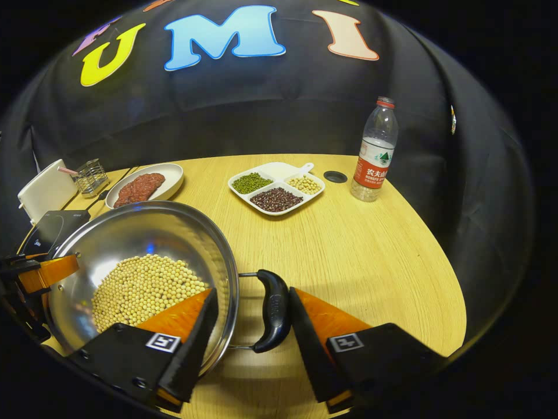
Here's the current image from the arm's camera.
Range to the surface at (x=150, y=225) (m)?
0.216 m

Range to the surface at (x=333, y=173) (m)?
0.442 m

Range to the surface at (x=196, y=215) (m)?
0.191 m

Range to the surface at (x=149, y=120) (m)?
0.434 m

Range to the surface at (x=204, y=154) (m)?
0.548 m

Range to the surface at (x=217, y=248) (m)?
0.165 m

